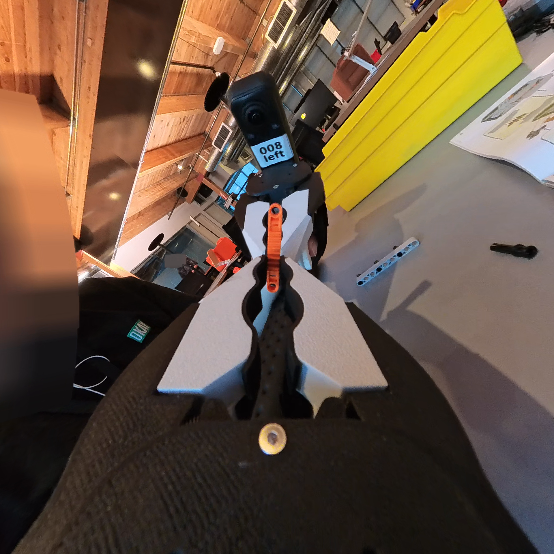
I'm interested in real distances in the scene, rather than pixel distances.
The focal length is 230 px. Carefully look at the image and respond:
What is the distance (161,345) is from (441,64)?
424mm

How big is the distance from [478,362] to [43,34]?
13.212ft

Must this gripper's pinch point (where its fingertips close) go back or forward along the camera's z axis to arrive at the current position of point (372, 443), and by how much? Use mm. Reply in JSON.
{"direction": "back", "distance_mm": 104}

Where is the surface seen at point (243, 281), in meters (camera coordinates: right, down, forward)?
(-0.016, 0.002, 0.108)

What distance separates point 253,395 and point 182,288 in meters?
3.405

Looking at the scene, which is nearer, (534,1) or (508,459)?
(508,459)

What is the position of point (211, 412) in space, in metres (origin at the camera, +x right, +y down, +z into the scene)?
(-0.016, 0.034, 0.058)

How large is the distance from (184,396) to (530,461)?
0.431 ft

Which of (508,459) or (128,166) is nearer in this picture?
(508,459)

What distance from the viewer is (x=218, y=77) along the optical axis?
2.309 metres

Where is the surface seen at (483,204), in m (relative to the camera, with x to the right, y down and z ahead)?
(0.168, -0.059, 0.189)

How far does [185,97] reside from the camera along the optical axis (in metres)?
4.921

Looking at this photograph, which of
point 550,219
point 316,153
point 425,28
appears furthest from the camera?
point 316,153

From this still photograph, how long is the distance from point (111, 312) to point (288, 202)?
0.317m

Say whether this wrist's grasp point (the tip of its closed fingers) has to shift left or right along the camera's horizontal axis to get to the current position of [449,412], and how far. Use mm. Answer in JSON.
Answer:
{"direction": "right", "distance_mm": 45}

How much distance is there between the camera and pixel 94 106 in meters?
2.704

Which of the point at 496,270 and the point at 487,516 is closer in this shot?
the point at 487,516

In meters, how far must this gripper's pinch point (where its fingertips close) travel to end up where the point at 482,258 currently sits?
0.142

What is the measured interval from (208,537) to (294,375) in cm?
4.4

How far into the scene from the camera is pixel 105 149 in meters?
3.083

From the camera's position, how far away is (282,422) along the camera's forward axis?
53 millimetres

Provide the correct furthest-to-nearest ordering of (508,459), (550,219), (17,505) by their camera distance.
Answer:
(17,505), (550,219), (508,459)

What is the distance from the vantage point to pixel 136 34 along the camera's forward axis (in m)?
2.244

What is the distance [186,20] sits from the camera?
3.437 meters

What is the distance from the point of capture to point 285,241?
0.177 meters

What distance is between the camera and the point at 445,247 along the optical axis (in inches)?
7.59

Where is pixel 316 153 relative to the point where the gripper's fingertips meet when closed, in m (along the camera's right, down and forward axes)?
(0.343, -1.043, 1.832)
